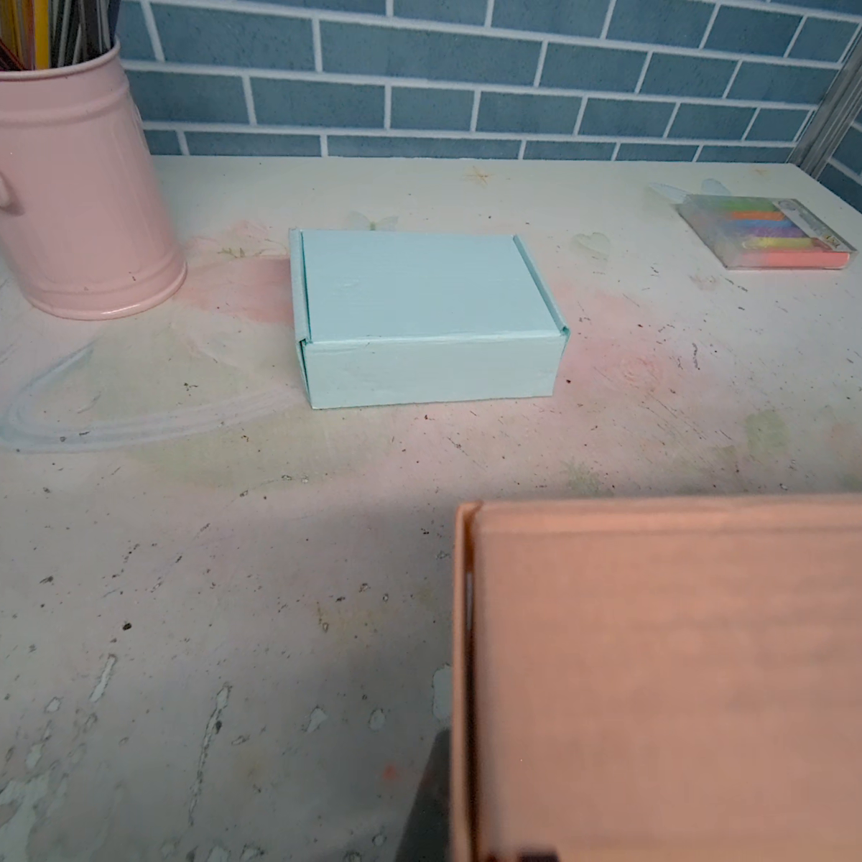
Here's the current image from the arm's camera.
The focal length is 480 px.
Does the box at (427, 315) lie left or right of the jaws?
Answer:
Left
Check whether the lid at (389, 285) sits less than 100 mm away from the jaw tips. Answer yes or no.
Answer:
No
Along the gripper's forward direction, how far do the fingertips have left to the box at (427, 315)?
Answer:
220 mm
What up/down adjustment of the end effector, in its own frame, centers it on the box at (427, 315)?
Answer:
Up by 38 mm
